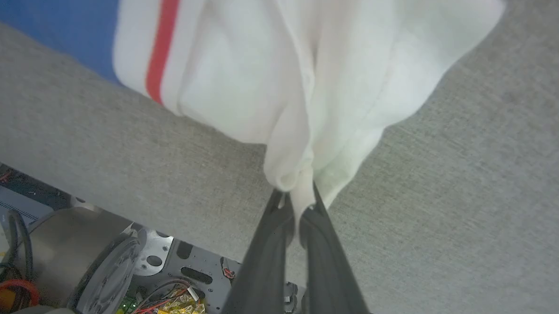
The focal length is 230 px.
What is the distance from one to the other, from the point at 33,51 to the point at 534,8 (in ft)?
0.51

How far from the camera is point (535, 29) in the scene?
0.196 feet

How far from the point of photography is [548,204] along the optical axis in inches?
3.35

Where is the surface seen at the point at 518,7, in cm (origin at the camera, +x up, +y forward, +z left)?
(4.1, 5.8, -6.6)

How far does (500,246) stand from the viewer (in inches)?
3.93

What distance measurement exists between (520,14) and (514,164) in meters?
0.05

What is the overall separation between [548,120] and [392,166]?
5.0cm

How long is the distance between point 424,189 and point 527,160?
36mm

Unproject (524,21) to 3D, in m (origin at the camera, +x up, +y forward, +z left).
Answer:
(0.038, 0.059, -0.069)

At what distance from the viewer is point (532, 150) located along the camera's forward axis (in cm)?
7.5

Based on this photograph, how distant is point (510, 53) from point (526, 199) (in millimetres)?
60

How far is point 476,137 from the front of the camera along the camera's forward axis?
75mm

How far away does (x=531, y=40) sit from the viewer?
6.1 cm

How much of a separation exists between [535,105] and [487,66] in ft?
0.07

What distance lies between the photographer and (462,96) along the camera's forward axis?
70mm

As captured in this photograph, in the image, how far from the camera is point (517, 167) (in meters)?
0.08

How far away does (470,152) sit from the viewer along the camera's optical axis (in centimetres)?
7.8

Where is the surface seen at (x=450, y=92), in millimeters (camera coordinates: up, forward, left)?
(20, 70, -54)
